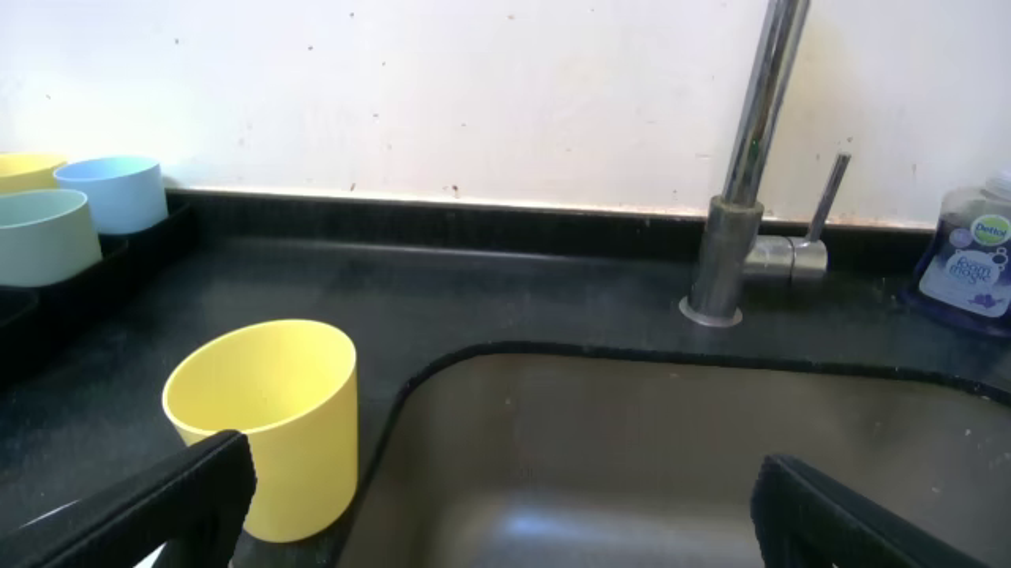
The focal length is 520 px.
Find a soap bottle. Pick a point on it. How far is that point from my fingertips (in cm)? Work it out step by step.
Where the fingertips would meet: pixel (504, 472), depth ≈ 9.7 cm
Soap bottle: pixel (965, 251), depth ≈ 38.9 cm
Ahead = object depth - fingertip depth = 38.9 - 9.7 = 29.2 cm
Right of the fingertips ≈ 35.0 cm
Down from the fingertips ≈ -6.3 cm
Straight-line distance = √(ahead² + right² + down²) = √(29.2² + 35.0² + (-6.3)²) = 46.0 cm
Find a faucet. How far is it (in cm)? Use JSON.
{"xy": [743, 188], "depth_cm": 36.7}
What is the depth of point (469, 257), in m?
0.49
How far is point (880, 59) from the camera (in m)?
0.41
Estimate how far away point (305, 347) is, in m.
0.26
